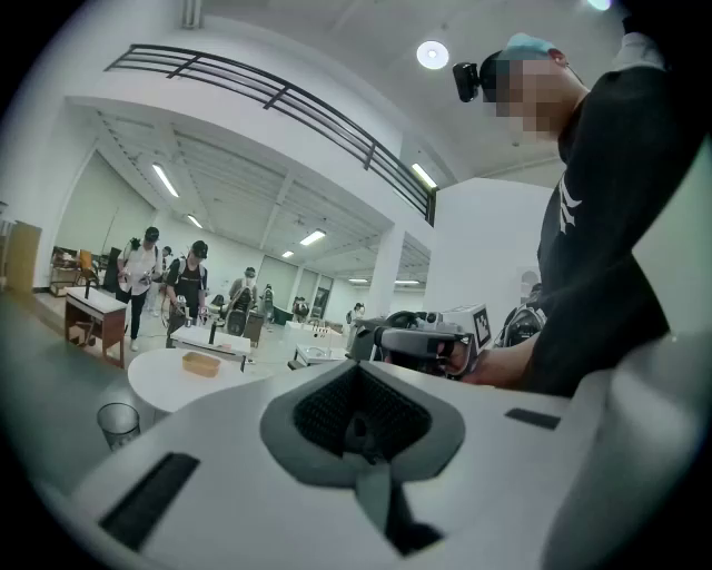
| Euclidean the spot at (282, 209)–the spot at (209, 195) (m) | 1.79 |
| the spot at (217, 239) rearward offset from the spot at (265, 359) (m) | 1.93 |
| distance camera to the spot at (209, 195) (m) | 2.70 |
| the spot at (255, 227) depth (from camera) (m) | 4.10 |
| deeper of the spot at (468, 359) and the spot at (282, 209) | spot at (282, 209) |
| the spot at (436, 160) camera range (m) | 3.37 |
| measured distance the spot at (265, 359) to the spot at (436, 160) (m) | 5.85 |
